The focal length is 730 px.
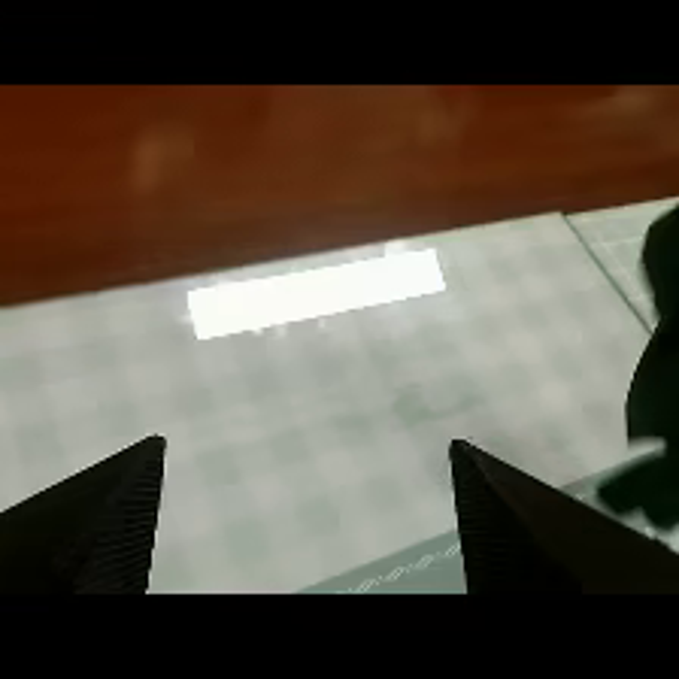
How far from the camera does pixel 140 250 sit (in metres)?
0.859

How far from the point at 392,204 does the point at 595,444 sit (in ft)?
1.373

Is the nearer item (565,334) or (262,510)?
(262,510)

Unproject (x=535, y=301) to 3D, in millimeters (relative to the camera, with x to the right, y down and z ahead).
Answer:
(297, -68, 988)

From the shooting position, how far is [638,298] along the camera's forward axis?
3.453 ft

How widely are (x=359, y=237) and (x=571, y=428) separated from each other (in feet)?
1.186

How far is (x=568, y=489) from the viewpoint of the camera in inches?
32.44

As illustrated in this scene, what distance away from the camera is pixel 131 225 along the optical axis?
0.870 m

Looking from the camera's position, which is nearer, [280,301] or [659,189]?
[280,301]

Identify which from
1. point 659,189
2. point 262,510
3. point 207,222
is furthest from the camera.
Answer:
point 659,189

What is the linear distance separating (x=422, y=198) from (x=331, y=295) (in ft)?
0.837

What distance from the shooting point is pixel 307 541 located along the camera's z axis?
0.706 m

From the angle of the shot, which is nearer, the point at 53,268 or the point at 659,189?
the point at 53,268

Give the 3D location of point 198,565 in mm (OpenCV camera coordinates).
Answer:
(-107, 195, 664)

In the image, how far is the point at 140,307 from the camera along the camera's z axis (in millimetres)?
811

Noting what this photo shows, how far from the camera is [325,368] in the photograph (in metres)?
0.829

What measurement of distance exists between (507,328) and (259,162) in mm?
385

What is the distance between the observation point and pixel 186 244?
0.884 m

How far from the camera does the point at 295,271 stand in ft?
2.965

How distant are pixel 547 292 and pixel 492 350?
0.510 feet

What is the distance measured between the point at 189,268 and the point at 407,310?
273 mm

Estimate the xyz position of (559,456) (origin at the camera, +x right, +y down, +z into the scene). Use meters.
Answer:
(0.282, 0.122, 0.845)

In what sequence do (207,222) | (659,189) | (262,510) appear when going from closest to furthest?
(262,510), (207,222), (659,189)
